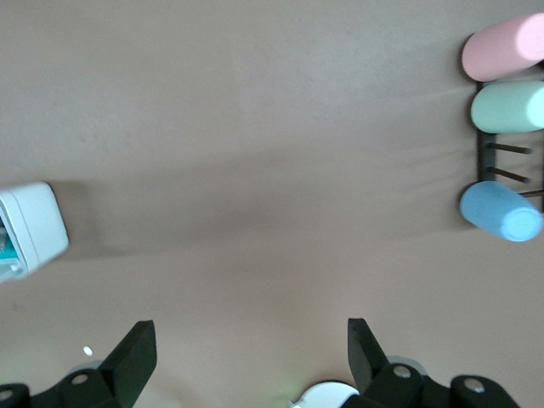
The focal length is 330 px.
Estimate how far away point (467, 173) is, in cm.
56.3
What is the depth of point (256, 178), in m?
0.596
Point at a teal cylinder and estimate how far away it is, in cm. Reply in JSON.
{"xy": [508, 106], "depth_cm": 45.1}
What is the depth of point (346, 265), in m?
0.631
